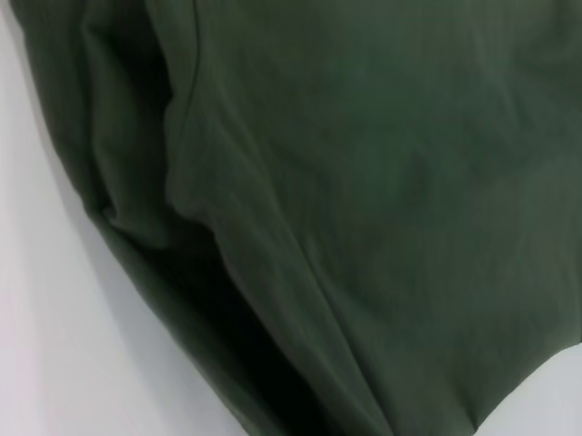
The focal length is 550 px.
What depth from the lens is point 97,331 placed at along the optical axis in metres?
0.189

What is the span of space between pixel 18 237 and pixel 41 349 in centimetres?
3.7

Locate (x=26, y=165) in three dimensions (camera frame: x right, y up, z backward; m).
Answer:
(-0.087, 0.019, -0.188)

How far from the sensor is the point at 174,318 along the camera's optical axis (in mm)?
201

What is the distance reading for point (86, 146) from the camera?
19.7 centimetres

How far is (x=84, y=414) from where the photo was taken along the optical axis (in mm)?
181

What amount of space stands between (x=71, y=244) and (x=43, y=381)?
0.045m

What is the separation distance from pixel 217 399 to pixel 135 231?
0.230 ft

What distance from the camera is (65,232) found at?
19.0cm

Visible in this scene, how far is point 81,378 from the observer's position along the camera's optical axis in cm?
18.3

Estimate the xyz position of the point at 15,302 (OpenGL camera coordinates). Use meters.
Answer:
(-0.085, -0.026, -0.177)

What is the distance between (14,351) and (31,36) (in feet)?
0.353

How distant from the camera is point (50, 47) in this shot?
0.198m

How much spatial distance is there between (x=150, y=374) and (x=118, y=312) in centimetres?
2.5

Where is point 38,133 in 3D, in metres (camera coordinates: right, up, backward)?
(-0.084, 0.030, -0.192)

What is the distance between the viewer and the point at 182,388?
201 millimetres

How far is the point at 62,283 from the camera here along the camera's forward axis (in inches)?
7.32

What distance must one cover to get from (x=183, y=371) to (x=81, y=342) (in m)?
0.038
